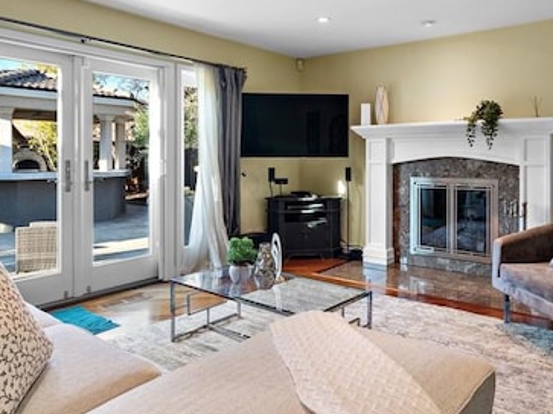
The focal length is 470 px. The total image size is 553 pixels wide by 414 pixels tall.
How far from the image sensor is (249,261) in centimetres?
308

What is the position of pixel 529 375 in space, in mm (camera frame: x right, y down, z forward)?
(1355, 894, 2461)

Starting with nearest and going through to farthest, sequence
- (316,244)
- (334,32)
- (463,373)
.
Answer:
(463,373), (334,32), (316,244)

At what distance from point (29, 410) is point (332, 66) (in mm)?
4844

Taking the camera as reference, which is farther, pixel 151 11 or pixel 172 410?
pixel 151 11

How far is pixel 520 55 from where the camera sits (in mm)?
4061

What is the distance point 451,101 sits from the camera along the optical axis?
4.56 metres

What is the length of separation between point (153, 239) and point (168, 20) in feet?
6.68

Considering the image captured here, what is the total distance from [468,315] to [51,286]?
3173 mm

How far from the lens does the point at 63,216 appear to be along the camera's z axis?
3.93 m

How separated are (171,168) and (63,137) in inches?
38.7

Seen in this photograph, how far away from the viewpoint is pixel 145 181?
4488 mm

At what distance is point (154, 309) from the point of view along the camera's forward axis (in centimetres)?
377

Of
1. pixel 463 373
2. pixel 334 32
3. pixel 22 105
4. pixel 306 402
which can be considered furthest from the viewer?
pixel 334 32

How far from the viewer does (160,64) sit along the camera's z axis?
4382mm

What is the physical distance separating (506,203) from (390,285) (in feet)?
4.44

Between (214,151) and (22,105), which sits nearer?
(22,105)

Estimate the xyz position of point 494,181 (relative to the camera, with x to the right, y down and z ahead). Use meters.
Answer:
(2.11, -0.24, 4.31)

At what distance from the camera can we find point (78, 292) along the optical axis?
4.05 meters

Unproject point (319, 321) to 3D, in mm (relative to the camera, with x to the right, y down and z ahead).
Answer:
(161, 409, 1723)

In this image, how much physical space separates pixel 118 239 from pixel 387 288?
7.96ft

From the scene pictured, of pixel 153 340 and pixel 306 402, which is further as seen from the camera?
pixel 153 340

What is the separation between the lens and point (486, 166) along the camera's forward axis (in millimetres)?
4353
